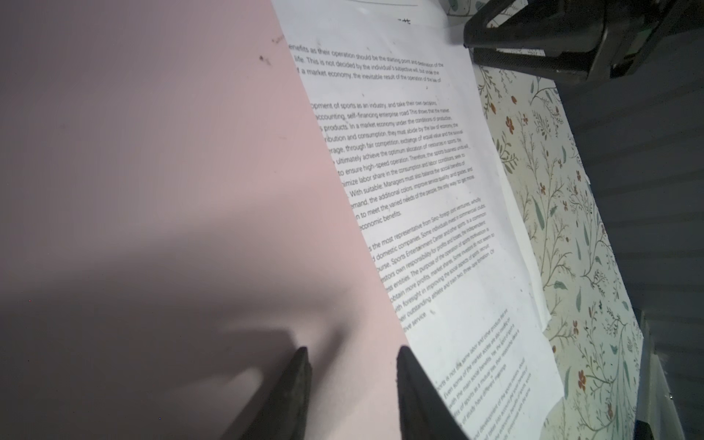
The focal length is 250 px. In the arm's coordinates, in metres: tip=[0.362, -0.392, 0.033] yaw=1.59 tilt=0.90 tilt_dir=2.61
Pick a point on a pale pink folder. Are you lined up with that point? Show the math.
Pale pink folder: at (187, 260)
Spot straight below the gripper: (332, 355)
Gap right in the picture ≈ -0.057 m
Gap up in the picture ≈ 0.034 m
Picture right, in the arm's axes = (cos(yaw), sin(yaw)) = (cos(1.59), sin(1.59)) = (-0.019, 1.000)
Picture up, in the arm's axes = (-sin(yaw), cos(yaw)) = (-1.000, -0.019)
Move = gap right * picture right + gap up * picture up = -0.057 * (-0.019, 1.000) + 0.034 * (-1.000, -0.019) = (-0.033, -0.058) m
Target = tip + move = (0.362, -0.392) + (-0.033, -0.058) = (0.329, -0.450) m
Length of the move = sqrt((-0.033)^2 + (-0.058)^2) = 0.067 m
Lined up (within 0.02 m)? 0.067 >= 0.02, so no
